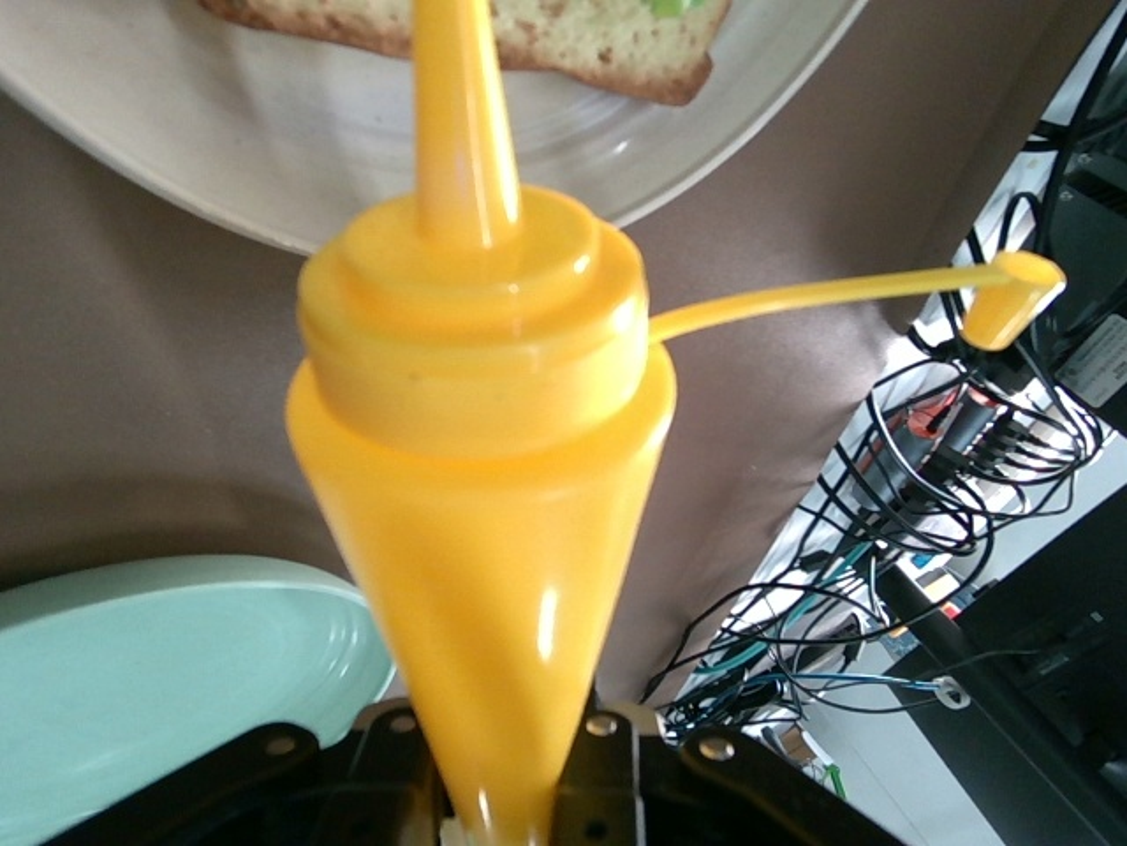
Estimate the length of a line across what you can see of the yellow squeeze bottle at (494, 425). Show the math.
Physical span ~ 4.0 cm
Edge pixels: (300, 369), (652, 471)
Apparent span = sqrt((652 - 300)**2 + (471 - 369)**2) = 366 px
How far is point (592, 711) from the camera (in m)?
0.121
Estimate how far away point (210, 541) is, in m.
0.223
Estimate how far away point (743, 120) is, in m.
0.178
